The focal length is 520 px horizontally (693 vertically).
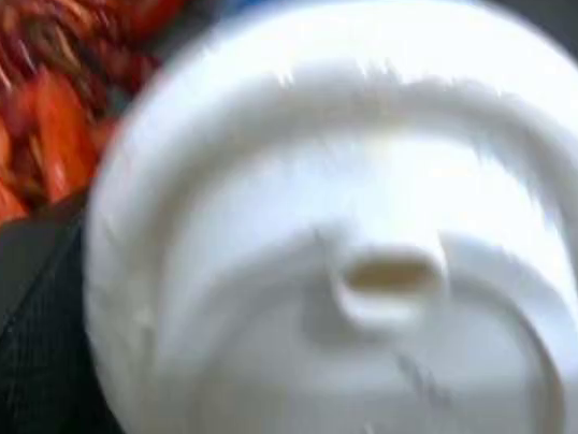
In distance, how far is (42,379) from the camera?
0.084 metres

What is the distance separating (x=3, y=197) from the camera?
0.137 meters

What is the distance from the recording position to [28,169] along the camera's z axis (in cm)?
14.5

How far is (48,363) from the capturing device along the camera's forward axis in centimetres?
8.6

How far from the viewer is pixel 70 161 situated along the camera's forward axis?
0.132 meters

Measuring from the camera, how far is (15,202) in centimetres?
13.7
